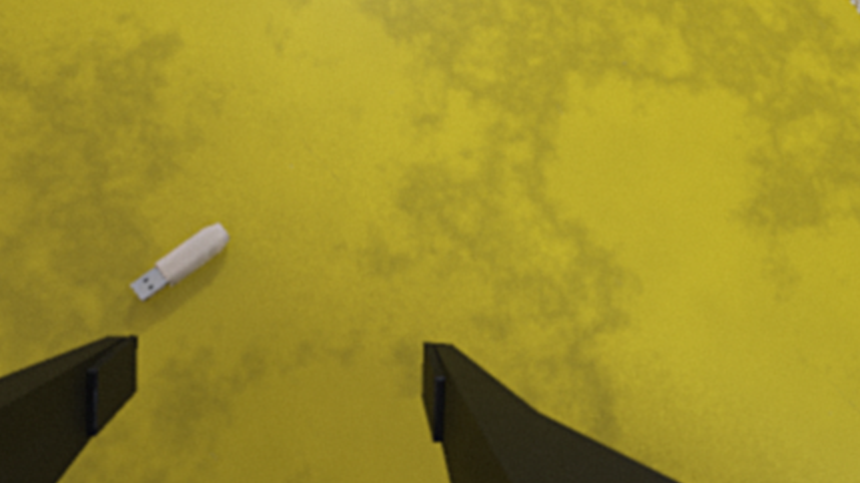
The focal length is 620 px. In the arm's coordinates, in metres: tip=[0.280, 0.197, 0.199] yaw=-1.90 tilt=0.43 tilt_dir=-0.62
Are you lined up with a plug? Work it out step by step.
Plug: at (181, 261)
Spot straight below the gripper: (274, 382)
Gap right in the image ≈ -0.042 m
Gap up in the image ≈ 0.046 m
Image right, in the arm's axes = (cos(yaw), sin(yaw)) = (cos(-1.90), sin(-1.90)) = (-0.323, -0.946)
Image up, in the arm's axes = (-sin(yaw), cos(yaw)) = (0.946, -0.323)
Move = gap right · image right + gap up · image up = -0.042 · (-0.323, -0.946) + 0.046 · (0.946, -0.323) = (0.057, 0.025) m
New position = tip + move = (0.280, 0.197) + (0.057, 0.025) = (0.337, 0.222) m
Length of the move = √(0.057² + 0.025²) = 0.062 m
Lined up (within 0.02 m)? 0.062 ≥ 0.02, so no
